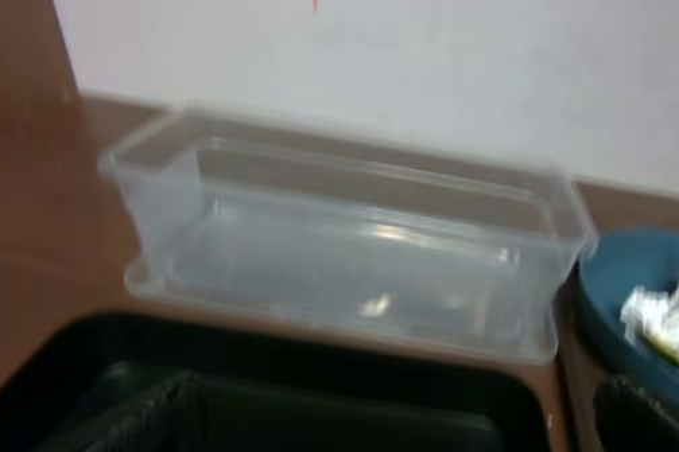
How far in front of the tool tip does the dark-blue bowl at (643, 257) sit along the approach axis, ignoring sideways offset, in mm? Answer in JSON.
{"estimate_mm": 292}
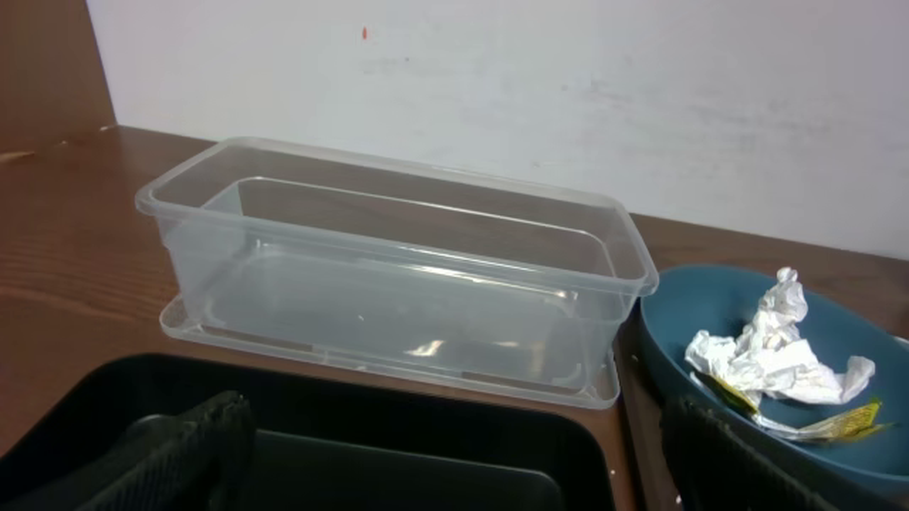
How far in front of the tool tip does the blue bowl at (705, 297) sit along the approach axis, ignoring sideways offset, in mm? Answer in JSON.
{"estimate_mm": 284}
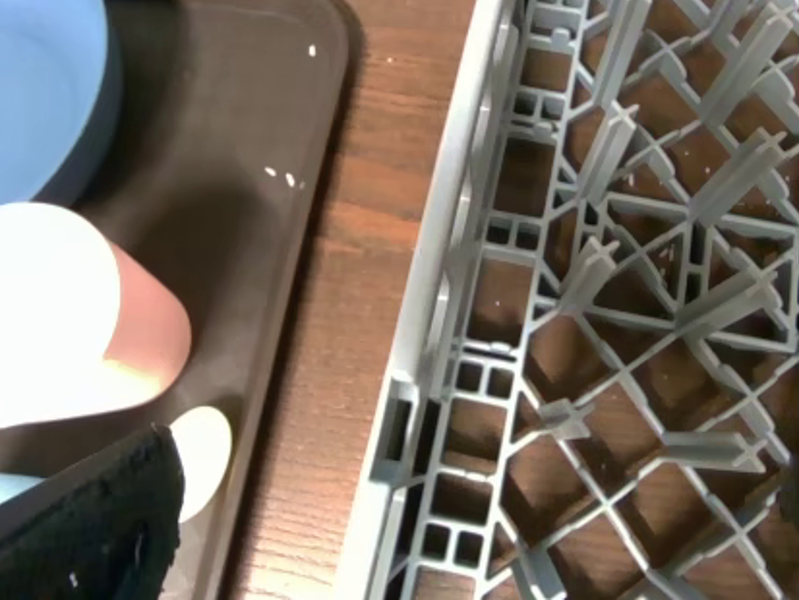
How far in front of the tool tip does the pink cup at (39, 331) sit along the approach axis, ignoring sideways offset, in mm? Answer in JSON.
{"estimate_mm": 102}
